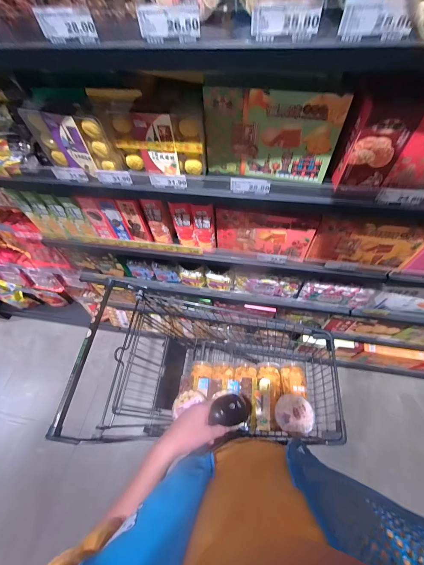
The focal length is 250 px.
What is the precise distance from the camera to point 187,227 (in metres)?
0.791

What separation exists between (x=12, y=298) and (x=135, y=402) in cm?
105.4

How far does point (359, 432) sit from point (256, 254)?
4.496 feet

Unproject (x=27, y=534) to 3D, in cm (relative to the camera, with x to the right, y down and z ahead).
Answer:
(-114.5, 156.2, 157.5)

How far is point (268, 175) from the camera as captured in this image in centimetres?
61.3

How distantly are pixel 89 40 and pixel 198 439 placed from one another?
0.709 meters

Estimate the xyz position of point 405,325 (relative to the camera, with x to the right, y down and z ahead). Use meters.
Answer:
(0.848, 0.186, 1.104)

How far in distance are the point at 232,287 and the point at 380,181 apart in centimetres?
64.3

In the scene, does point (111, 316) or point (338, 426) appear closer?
point (338, 426)

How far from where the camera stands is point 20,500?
161.9 cm

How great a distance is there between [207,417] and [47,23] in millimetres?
736

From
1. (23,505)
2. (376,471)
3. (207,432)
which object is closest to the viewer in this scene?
(207,432)

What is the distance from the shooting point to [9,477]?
162.3 cm

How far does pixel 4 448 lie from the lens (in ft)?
5.446

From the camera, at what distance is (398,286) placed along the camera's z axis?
0.863m

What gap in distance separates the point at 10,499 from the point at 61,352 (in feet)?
3.036

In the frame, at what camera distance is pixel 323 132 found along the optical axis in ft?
1.646

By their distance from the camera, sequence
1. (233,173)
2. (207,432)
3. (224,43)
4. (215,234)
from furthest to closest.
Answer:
(215,234) → (233,173) → (207,432) → (224,43)

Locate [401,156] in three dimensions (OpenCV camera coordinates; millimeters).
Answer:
(373, -249, 492)

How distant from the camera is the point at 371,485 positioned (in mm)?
1369

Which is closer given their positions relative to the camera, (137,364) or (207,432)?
(207,432)

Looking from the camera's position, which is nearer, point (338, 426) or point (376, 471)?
point (338, 426)

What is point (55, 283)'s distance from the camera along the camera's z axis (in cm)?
137.7
